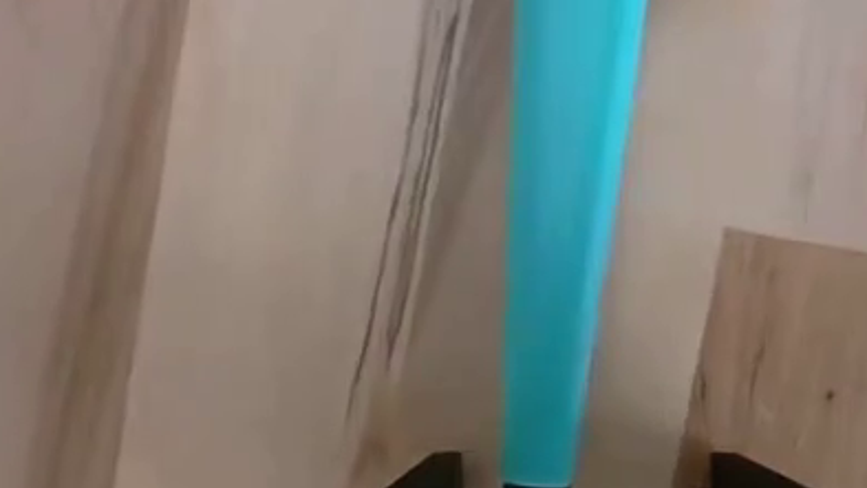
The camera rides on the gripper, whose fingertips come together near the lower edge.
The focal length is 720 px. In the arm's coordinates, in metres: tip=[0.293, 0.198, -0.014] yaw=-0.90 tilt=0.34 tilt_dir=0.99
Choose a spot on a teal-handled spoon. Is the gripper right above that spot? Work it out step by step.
Teal-handled spoon: at (568, 221)
Where the gripper would land: (597, 476)
Gap right in the image ≈ -0.003 m
Gap up in the image ≈ 0.036 m
Image right, in the arm's axes = (cos(yaw), sin(yaw)) = (cos(-0.90), sin(-0.90)) = (0.622, -0.783)
Image up, in the arm's axes = (-sin(yaw), cos(yaw)) = (0.783, 0.622)
Move = gap right × image right + gap up × image up = -0.003 × (0.622, -0.783) + 0.036 × (0.783, 0.622) = (0.026, 0.025) m
Goal = tip + move = (0.293, 0.198) + (0.026, 0.025) = (0.319, 0.223) m
Length of the move = √(0.026² + 0.025²) = 0.036 m
Lined up (within 0.02 m)? 0.036 ≥ 0.02, so no
